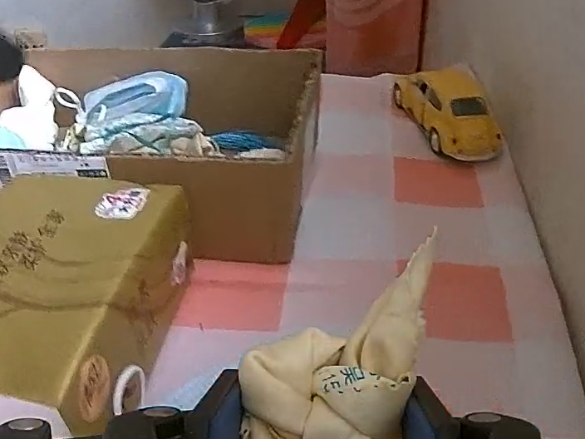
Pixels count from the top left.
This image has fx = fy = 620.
- Assuming x increases rightward, does the yellow toy car have a larger x-coordinate than the image's centre pixel?
- Yes.
- If the goal is to get the yellow toy car farther from the photo's vertical midline, should I tap its left or right side?
- Left.
